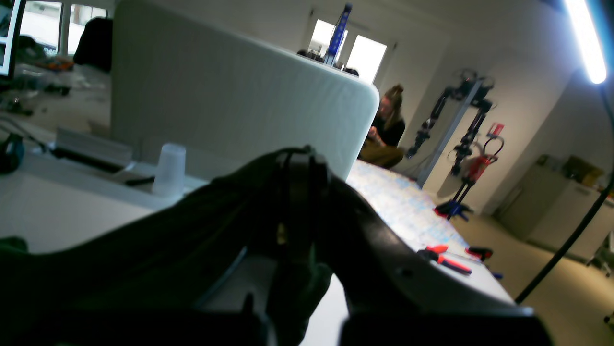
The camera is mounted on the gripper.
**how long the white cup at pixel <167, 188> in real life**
Best guess, 0.144 m.

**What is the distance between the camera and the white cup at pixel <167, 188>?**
I'd say 0.715 m.

